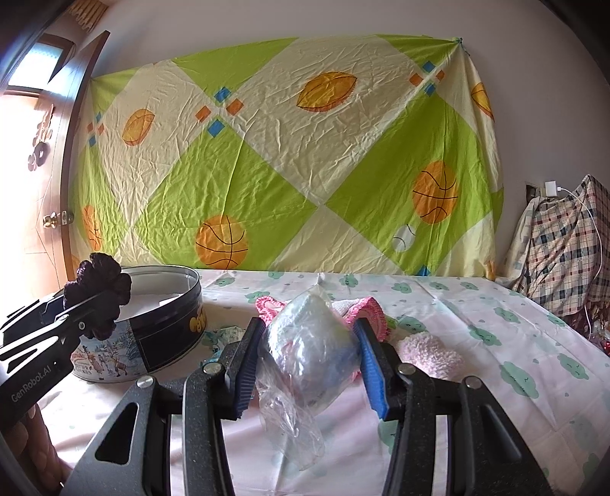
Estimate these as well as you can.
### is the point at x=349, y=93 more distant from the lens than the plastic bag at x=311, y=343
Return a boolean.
true

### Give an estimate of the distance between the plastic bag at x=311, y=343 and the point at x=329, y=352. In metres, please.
0.009 metres

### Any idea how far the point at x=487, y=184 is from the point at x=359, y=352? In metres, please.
0.623 metres

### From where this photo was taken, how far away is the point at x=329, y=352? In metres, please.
0.092 metres

